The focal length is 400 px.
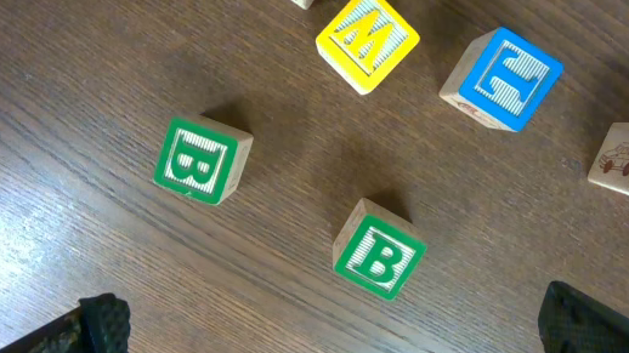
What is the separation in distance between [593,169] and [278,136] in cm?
15.1

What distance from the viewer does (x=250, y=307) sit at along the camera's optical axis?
208 mm

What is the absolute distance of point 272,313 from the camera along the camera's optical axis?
0.208 metres

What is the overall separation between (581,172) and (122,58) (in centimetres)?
22.8

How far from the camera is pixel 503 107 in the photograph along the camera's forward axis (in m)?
0.153

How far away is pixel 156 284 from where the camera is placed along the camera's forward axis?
8.23 inches

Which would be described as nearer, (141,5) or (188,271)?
(141,5)

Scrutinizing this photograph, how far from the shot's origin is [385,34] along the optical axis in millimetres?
152

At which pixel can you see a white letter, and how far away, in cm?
(502,78), 15.1 cm

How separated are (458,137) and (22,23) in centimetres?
21.7

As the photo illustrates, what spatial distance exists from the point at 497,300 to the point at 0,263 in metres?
0.263

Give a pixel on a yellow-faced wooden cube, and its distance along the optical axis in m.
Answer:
[367, 39], 0.153 m

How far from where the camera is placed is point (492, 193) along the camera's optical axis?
0.190 m

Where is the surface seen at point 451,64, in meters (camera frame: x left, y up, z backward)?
(-0.064, 0.052, -0.182)

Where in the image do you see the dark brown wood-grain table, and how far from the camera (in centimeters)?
(43,101), 19.6 centimeters

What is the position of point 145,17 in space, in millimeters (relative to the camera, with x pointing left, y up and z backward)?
(80, 75, -187)

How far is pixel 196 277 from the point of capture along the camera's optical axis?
0.680ft

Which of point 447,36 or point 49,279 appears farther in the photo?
point 49,279

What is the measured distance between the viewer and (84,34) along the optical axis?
190mm

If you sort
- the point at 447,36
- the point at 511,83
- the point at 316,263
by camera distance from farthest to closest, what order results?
the point at 316,263, the point at 447,36, the point at 511,83
